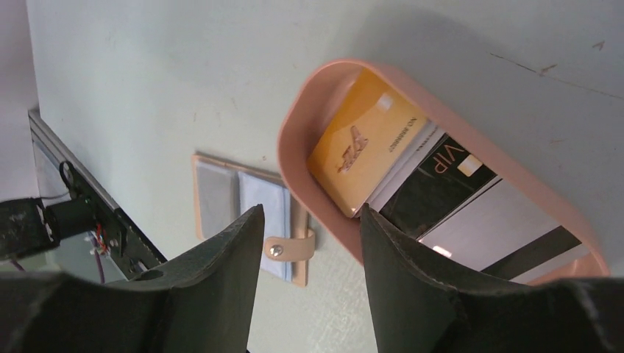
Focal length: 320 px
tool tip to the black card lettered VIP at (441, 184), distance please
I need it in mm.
85 mm.
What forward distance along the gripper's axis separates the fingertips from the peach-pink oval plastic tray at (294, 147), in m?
0.076 m.
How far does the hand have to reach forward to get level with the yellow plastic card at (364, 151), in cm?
5.9 cm.
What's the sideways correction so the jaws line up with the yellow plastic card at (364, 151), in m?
Right: 0.033 m.
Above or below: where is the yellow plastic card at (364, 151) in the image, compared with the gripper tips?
Above.
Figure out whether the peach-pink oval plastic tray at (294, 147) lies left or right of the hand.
Left.
